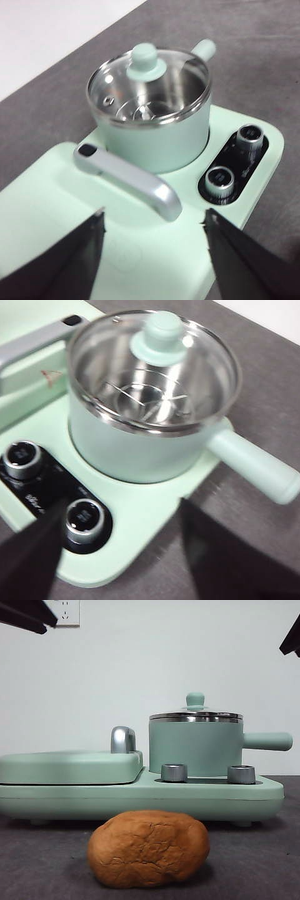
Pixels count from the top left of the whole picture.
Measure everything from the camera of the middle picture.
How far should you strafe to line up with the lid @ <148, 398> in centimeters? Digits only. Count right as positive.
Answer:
+2.8
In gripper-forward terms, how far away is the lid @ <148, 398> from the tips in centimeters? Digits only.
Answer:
22.6
